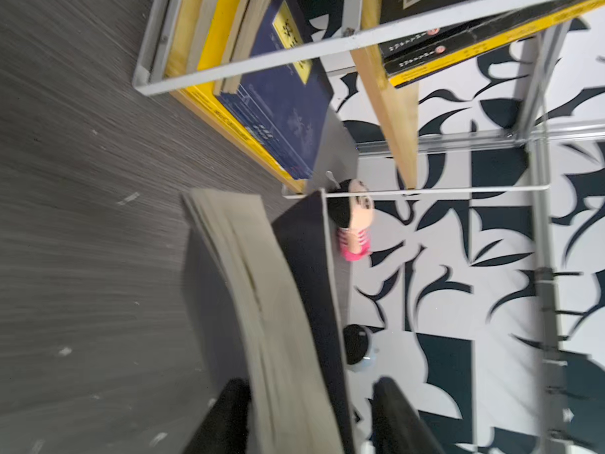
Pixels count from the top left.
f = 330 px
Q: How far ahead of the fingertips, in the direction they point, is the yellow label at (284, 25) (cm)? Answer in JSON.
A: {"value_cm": 33.7}
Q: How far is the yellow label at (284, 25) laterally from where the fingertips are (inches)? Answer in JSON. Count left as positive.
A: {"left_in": 0.8}
